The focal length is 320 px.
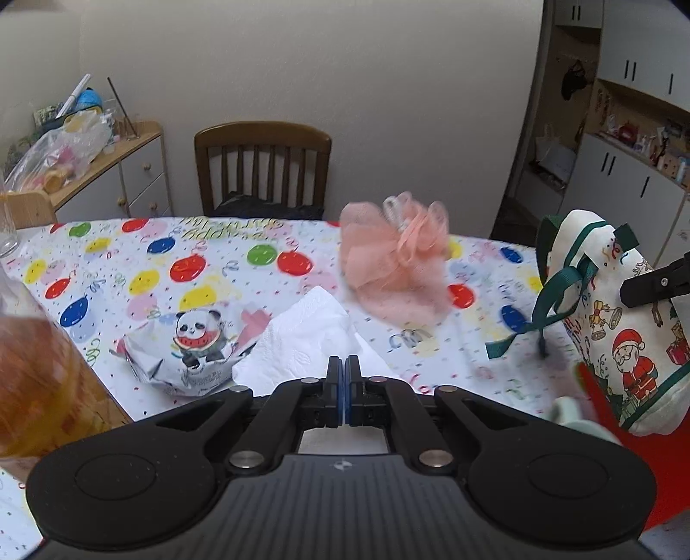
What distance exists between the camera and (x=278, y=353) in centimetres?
17.5

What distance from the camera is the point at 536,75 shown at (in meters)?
1.980

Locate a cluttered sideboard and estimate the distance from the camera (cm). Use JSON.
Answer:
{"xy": [108, 160], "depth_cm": 60.9}

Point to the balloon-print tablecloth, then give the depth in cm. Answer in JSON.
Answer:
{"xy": [173, 267], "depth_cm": 34.3}

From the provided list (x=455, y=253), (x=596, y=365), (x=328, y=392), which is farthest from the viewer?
(x=455, y=253)

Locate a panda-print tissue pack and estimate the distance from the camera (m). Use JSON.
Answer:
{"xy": [190, 349], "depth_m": 0.232}

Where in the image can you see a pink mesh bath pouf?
(395,259)

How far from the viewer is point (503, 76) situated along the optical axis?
33.67 inches

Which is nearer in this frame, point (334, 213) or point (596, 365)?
point (596, 365)

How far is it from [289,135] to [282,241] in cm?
65.3

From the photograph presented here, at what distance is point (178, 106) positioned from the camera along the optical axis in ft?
2.737

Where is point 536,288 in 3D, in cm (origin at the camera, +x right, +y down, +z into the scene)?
(26.5, 0.2, 38.2)

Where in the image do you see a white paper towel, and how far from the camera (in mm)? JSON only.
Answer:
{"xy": [302, 340], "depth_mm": 178}

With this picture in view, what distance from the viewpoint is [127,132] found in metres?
0.772

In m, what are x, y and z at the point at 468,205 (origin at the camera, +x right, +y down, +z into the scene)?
(0.504, -0.326, 1.187)

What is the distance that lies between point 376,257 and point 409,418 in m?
0.232

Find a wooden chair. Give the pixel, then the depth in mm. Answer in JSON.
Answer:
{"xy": [263, 134], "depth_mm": 915}

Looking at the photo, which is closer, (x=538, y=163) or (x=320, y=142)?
(x=320, y=142)

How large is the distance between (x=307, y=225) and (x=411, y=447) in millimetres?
405

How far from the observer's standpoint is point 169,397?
219 mm

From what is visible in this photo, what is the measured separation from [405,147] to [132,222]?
900 mm

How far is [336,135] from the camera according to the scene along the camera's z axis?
3.213 ft

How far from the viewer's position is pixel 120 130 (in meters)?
0.761
